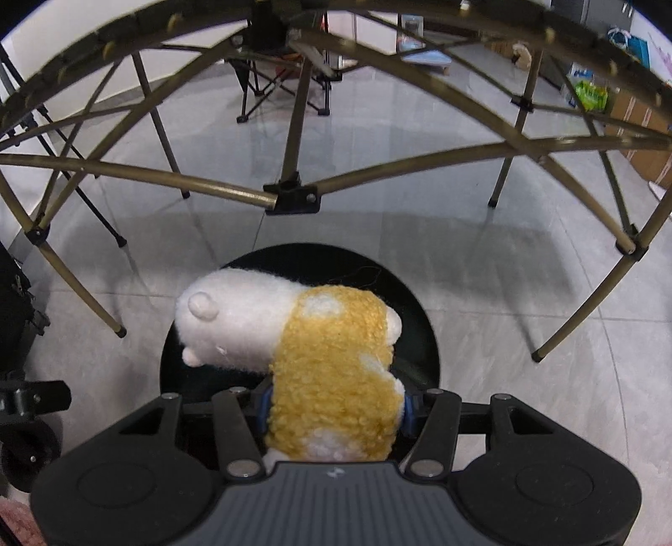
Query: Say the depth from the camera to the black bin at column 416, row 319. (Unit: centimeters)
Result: 24 cm.
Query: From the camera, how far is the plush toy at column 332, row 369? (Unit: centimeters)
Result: 10 cm.
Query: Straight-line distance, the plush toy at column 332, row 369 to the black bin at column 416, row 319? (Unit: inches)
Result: 6 in.
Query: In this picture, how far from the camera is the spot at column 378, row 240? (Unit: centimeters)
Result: 64 cm.
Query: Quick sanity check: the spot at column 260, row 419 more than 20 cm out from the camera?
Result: Nope.
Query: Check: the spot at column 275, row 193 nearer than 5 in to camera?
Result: Nope.
